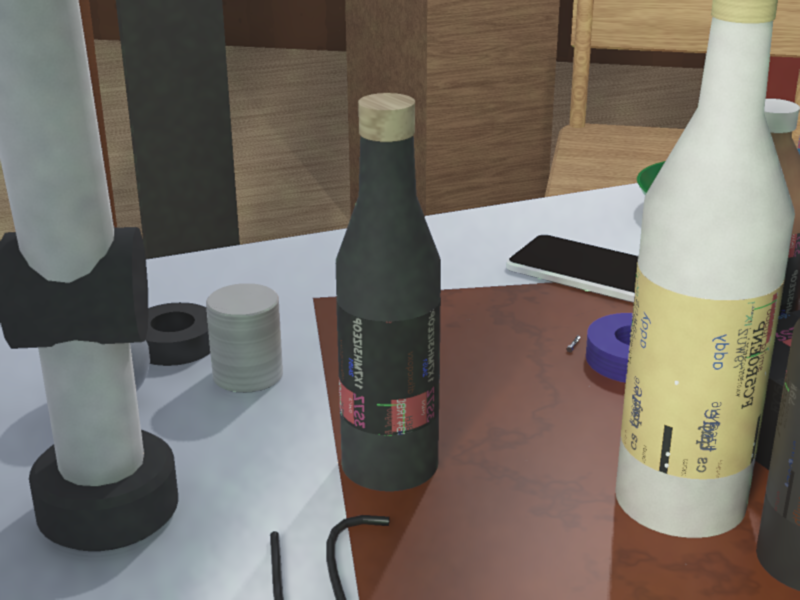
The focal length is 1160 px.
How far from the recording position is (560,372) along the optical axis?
0.815m

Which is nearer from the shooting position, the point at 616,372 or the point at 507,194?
the point at 616,372

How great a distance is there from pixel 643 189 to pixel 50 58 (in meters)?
0.651

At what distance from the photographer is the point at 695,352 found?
0.600m

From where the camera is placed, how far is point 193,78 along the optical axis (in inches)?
73.94

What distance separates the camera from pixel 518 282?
944mm

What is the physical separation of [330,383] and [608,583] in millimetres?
261

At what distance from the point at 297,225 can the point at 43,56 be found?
2.331 m

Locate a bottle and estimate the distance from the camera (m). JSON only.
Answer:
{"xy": [707, 295], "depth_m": 0.585}

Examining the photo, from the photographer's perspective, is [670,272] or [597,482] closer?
[670,272]

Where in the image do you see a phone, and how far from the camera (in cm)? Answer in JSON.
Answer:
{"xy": [577, 266], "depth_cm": 95.1}

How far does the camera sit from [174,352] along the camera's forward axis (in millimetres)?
822

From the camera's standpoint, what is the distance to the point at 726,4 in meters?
0.545

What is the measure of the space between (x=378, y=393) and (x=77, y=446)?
0.551 feet

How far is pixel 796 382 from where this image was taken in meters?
0.575

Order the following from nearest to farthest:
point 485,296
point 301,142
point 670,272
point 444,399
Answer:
1. point 670,272
2. point 444,399
3. point 485,296
4. point 301,142

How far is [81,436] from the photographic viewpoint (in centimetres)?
62.5

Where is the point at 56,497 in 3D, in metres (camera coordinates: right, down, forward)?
(-0.187, 0.108, 0.632)

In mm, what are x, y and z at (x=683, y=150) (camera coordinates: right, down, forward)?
(142, -75, 581)
